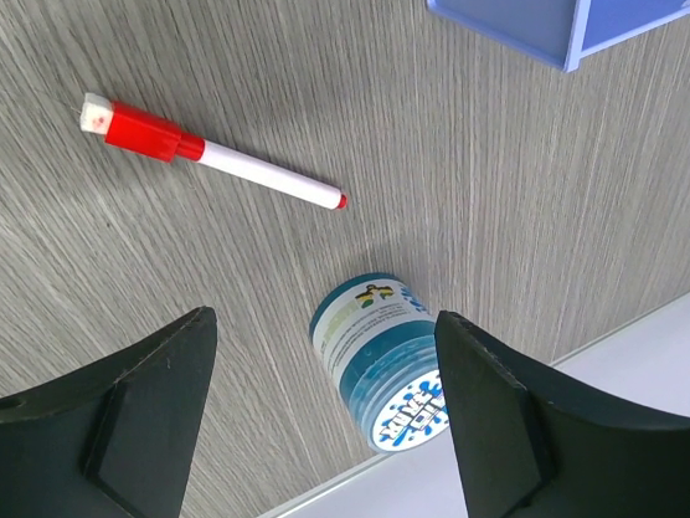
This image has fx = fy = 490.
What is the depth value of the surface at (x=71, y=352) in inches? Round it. 8 inches.
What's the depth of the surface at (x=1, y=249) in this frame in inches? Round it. 7 inches.
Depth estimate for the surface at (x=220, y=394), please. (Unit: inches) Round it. 11 inches.
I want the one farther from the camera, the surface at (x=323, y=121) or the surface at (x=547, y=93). The surface at (x=547, y=93).
